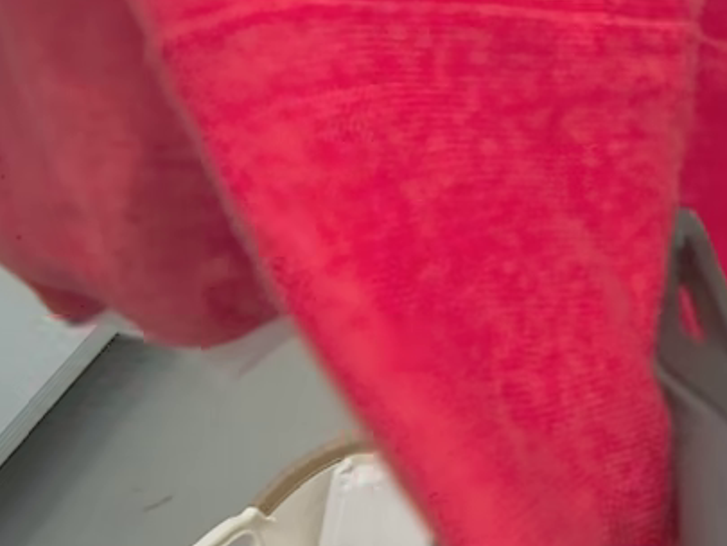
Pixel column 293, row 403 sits 769 millimetres from the camera.
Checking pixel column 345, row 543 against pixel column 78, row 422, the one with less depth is pixel column 345, row 543.
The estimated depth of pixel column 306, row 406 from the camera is 760 millimetres.
